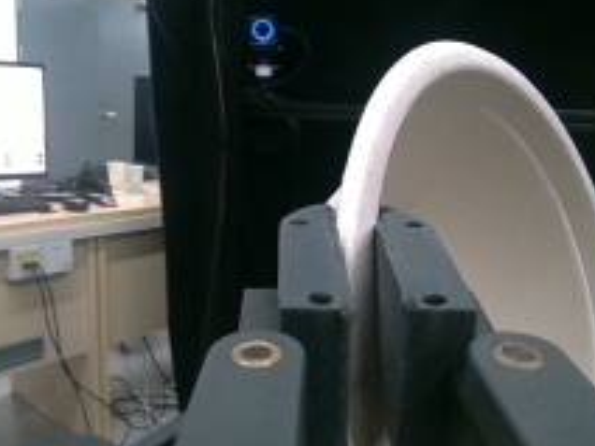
1. I'd like the distance from the camera to point [43, 77]. Use a full sentence.
Measured from the camera, point [43, 77] is 6.2 ft away.
2. What's the camera's distance to point [150, 9]? Use a full sentence.
Point [150, 9] sits 4.7 ft from the camera.
3. How far is point [77, 37] from where the picture was taken? Use a full sentence.
Point [77, 37] sits 14.9 ft from the camera.
